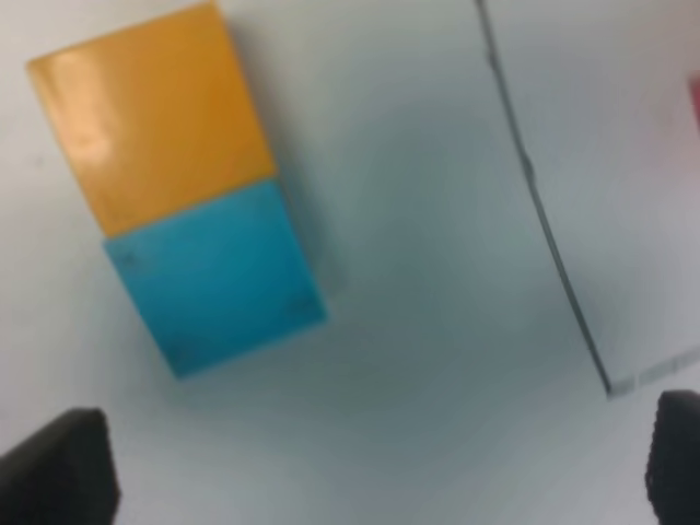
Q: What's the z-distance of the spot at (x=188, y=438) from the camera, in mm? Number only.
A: 204
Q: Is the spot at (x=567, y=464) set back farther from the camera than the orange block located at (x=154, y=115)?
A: yes
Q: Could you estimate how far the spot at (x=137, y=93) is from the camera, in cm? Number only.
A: 14.5
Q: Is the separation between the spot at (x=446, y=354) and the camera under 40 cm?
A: yes
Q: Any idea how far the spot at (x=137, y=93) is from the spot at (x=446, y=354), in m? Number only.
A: 0.124
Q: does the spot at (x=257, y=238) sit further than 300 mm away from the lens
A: no
